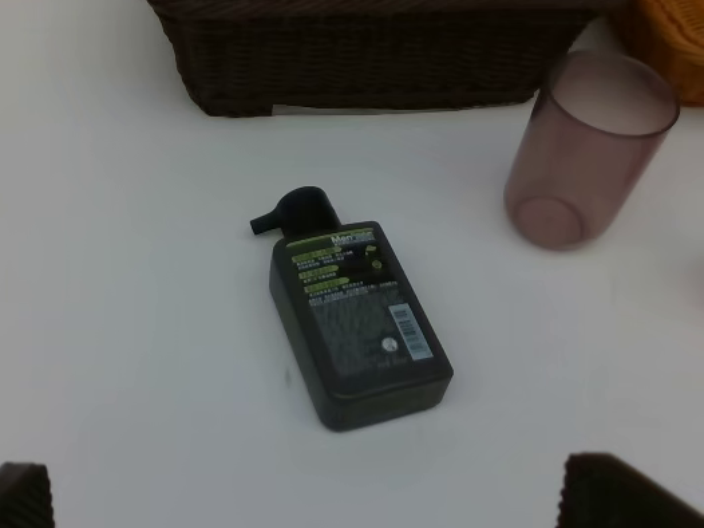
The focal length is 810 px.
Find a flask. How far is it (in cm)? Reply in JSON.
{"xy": [356, 318], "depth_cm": 39.7}
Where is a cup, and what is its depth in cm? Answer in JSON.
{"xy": [588, 149], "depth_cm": 41.2}
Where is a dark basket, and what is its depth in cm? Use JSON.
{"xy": [383, 40], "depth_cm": 48.4}
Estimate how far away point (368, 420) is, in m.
0.396
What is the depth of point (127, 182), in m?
0.495
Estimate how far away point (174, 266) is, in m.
0.458
